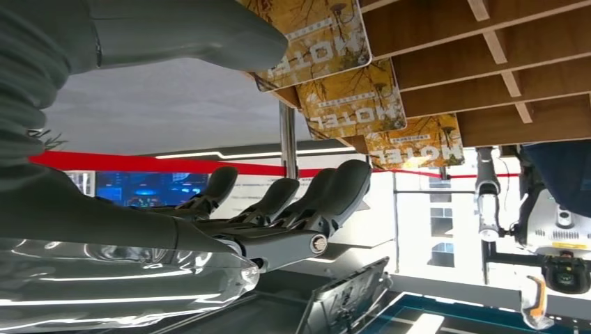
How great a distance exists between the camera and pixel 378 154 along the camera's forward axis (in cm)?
26.4

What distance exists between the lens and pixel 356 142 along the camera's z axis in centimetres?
26.1

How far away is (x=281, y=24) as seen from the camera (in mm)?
151
